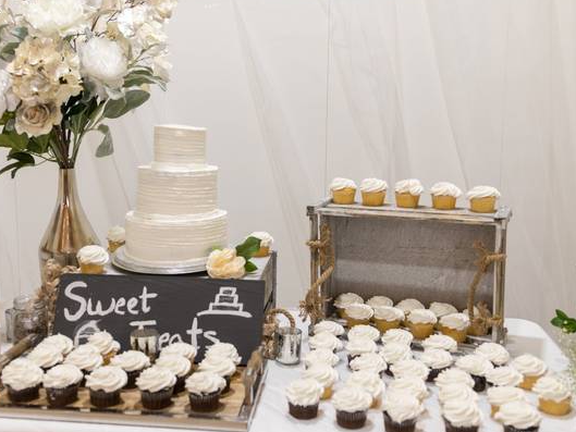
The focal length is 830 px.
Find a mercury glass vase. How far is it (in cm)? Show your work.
Location: (65, 225)
Edge pixels: (61, 264), (73, 169)
Size in pixels = sqrt((73 - 61)^2 + (264 - 169)^2) = 96 px
Actual size: about 19.7 cm
Depth = focal length * actual size / size in pixels = 830 * 19.7 / 96 = 170.3 cm
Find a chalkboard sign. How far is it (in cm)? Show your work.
Location: (167, 307)
Edge pixels: (58, 305), (265, 309)
Size in pixels = sqrt((265 - 58)^2 + (309 - 305)^2) = 207 px
Actual size: about 37.6 cm
Depth = focal length * actual size / size in pixels = 830 * 37.6 / 207 = 150.8 cm
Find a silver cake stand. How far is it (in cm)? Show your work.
Location: (155, 268)
Edge pixels: (111, 260), (205, 270)
Size in pixels = sqrt((205 - 111)^2 + (270 - 260)^2) = 95 px
Actual size: about 17.6 cm
Depth = focal length * actual size / size in pixels = 830 * 17.6 / 95 = 153.8 cm
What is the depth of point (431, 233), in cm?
171.4
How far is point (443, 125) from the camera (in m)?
2.31
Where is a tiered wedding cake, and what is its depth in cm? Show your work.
Location: (176, 202)
Edge pixels: (170, 266), (184, 126)
Size in pixels = sqrt((184 - 170)^2 + (266 - 126)^2) = 141 px
Actual size: about 26.3 cm
Depth = focal length * actual size / size in pixels = 830 * 26.3 / 141 = 154.8 cm
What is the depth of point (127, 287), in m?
1.51
